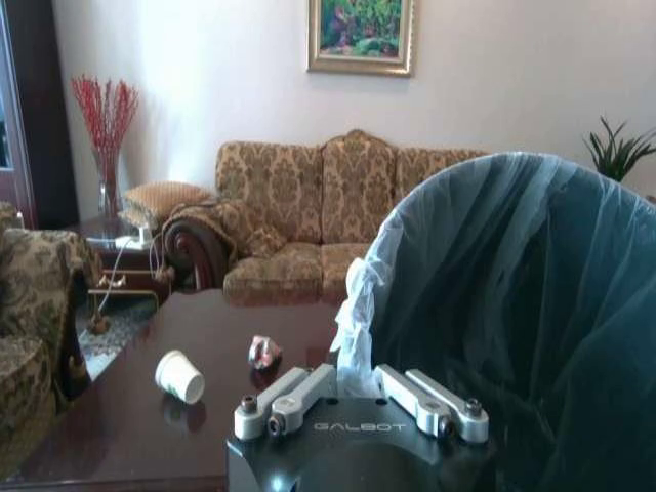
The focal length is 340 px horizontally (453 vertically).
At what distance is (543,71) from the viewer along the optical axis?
8.589 ft

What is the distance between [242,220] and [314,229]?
21.70 inches

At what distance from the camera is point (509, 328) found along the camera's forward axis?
0.244 metres

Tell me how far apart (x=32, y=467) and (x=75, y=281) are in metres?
0.852

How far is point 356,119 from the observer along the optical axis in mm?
2594

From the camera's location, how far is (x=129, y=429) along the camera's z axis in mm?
709

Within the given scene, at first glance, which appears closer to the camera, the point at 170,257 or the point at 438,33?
the point at 170,257

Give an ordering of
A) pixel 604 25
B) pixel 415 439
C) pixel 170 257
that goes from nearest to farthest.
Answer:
pixel 415 439, pixel 170 257, pixel 604 25

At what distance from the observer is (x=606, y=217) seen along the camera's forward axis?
213 mm

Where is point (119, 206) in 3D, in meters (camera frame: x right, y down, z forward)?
(-1.565, -0.231, 2.456)

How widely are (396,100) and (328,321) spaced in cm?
184.2

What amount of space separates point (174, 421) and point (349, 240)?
172.2 centimetres

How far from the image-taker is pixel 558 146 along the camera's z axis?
2655 millimetres

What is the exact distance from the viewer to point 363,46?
250.5 cm

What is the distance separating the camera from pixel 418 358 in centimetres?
23.4

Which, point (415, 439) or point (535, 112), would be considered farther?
point (535, 112)

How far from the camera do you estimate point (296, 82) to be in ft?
8.286

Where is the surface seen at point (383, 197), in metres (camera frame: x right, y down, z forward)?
(0.377, -0.273, 2.379)

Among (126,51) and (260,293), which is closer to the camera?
(260,293)

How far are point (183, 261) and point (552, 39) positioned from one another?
2941 millimetres

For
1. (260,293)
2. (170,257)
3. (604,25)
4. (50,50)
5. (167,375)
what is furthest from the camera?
(604,25)

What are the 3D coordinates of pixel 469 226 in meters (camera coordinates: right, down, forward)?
(0.095, -0.011, 0.227)

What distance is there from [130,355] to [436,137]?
93.92 inches
